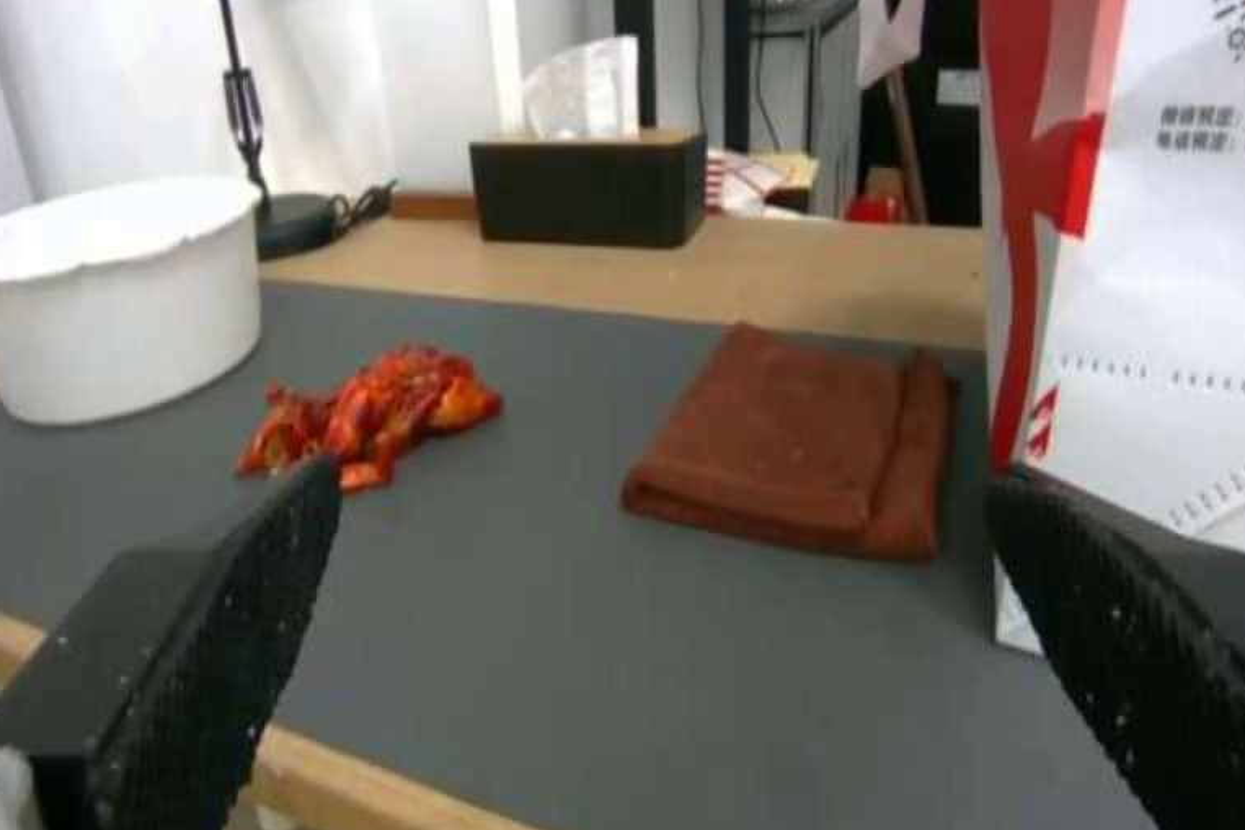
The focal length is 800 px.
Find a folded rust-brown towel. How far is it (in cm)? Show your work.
Location: (795, 444)
Edges: (665, 421), (947, 462)
Apparent size = √((947 − 665)² + (462 − 421)²) = 285 px
Physical size ≈ 15.3 cm
Depth = focal length × physical size ÷ apparent size = 800 × 15.3 ÷ 285 = 42.9 cm
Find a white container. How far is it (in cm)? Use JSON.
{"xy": [101, 287], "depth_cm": 53.9}
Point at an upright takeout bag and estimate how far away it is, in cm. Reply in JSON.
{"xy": [1209, 232], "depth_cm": 26.0}
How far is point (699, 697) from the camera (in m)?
0.323
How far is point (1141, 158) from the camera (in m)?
0.260
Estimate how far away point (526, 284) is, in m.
0.744
